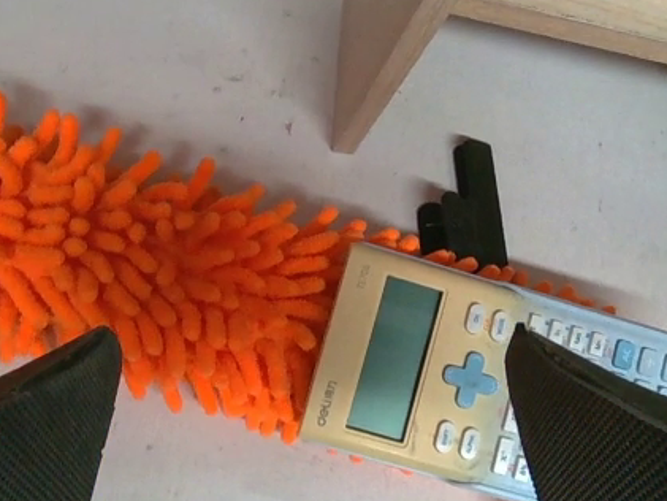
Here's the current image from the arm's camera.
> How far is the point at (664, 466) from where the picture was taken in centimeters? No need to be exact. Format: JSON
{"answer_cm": 8}
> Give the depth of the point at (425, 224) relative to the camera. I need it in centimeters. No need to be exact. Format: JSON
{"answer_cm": 31}
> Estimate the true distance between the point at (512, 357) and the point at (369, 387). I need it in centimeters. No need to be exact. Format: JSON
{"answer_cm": 10}
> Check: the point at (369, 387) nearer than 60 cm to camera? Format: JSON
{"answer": true}
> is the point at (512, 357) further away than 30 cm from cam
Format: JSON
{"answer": false}
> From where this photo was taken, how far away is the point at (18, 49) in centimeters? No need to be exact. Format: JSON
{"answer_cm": 28}
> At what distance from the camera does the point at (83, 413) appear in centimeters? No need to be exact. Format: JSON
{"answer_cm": 12}
